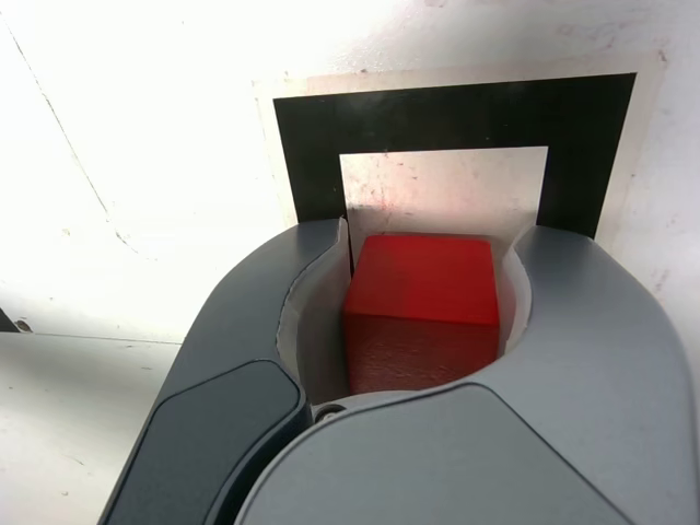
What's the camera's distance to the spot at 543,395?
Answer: 6.1 centimetres
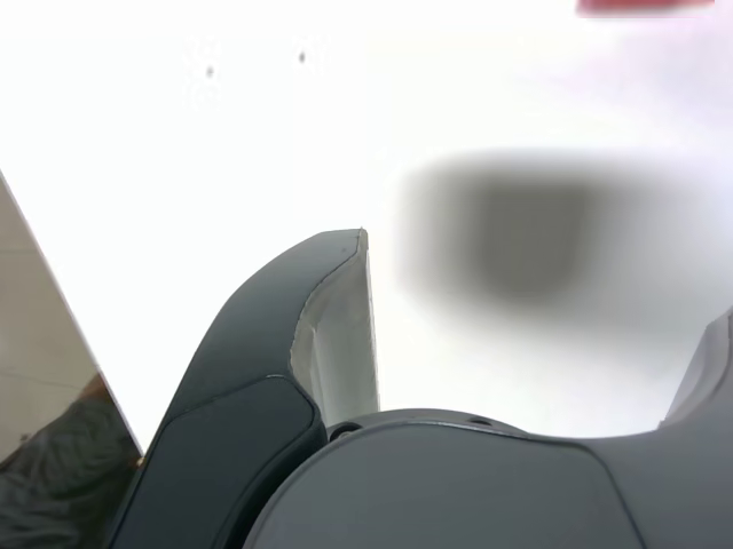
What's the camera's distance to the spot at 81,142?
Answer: 30.2 centimetres
